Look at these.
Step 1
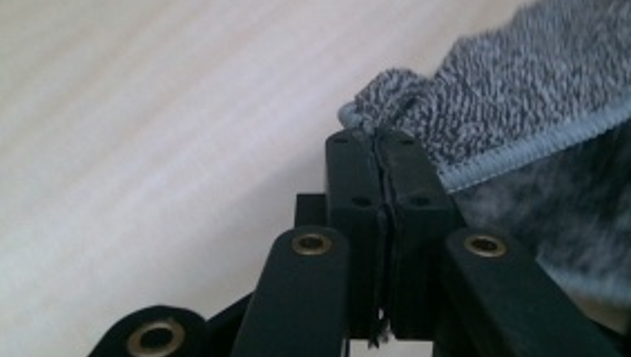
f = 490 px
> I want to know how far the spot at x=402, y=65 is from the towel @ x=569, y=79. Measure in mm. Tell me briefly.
Somewhere around 91 mm.
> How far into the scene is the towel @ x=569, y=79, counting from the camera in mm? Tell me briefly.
The depth is 129 mm.
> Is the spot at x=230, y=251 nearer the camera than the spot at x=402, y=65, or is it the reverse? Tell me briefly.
Closer: the spot at x=230, y=251
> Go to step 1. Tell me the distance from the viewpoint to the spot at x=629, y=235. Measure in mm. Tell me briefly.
It's 182 mm away.
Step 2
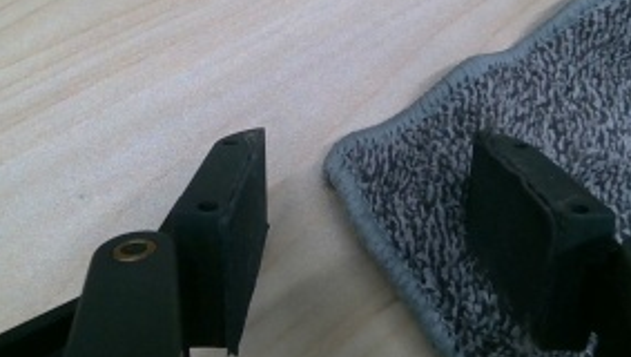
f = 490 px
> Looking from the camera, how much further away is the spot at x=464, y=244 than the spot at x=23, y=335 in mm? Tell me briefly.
That's about 45 mm.
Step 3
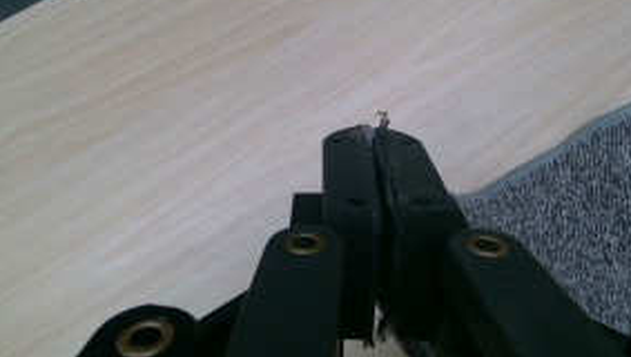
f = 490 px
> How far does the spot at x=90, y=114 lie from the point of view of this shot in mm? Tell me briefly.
260 mm, roughly.
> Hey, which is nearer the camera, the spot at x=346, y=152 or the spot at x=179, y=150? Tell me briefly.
That would be the spot at x=346, y=152.
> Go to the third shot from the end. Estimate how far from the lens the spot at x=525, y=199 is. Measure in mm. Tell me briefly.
Approximately 191 mm.
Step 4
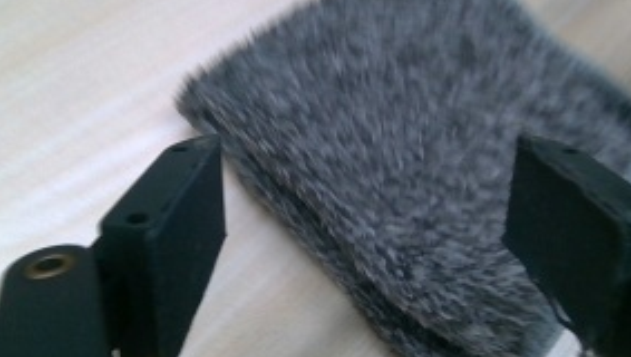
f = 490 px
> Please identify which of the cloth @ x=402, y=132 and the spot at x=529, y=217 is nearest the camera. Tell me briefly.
That's the spot at x=529, y=217.
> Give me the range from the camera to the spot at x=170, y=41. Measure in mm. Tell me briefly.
It's 205 mm away.
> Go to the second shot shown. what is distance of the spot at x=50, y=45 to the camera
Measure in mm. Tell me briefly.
Roughly 127 mm from the viewpoint.
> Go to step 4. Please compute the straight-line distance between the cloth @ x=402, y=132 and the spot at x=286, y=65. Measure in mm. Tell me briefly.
Approximately 51 mm.
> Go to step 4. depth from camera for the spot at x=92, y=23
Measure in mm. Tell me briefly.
Close to 205 mm.
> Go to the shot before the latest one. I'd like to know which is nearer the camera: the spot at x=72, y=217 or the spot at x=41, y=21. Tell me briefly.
Should be the spot at x=72, y=217.
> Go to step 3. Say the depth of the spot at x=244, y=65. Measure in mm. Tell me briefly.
I'd say 256 mm.
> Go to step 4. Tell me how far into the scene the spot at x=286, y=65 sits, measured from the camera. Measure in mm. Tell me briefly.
It's roughly 185 mm from the lens.
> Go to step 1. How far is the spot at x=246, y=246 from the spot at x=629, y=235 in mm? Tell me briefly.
Looks like 145 mm.
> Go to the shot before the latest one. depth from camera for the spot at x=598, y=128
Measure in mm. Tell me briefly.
210 mm from the camera.
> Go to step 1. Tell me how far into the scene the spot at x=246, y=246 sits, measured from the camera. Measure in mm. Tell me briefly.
Estimated at 181 mm.
